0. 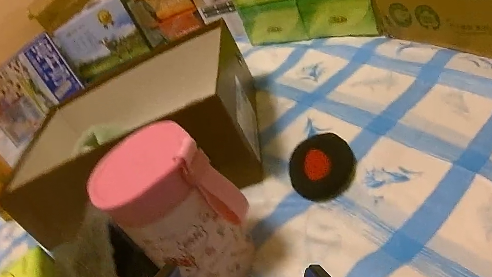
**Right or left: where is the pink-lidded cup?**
left

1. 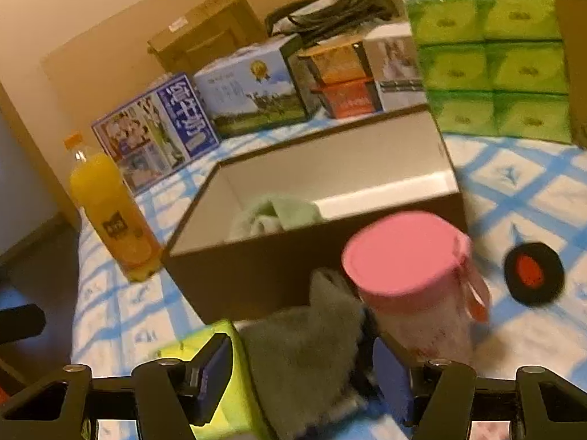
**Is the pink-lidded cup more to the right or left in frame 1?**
right

